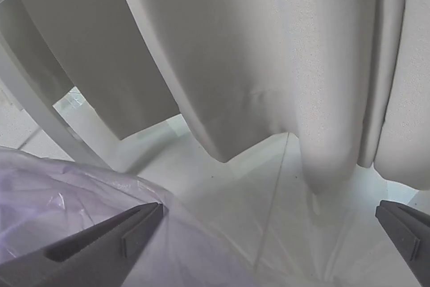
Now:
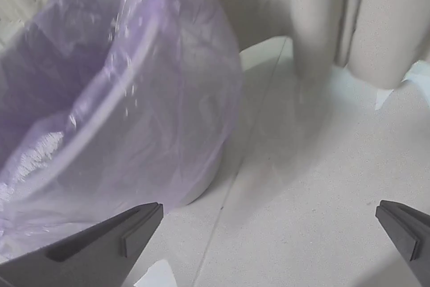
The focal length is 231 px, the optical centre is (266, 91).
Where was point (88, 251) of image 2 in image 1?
on the gripper
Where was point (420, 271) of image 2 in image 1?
on the gripper
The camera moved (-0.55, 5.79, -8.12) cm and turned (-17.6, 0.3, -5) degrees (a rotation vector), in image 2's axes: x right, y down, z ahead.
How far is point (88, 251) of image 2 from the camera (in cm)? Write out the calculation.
In image 1: it moves with the camera, so can't triangulate
Estimated depth ≈ 4.5 cm
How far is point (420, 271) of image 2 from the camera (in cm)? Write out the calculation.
In image 1: it moves with the camera, so can't triangulate
Estimated depth ≈ 5.7 cm
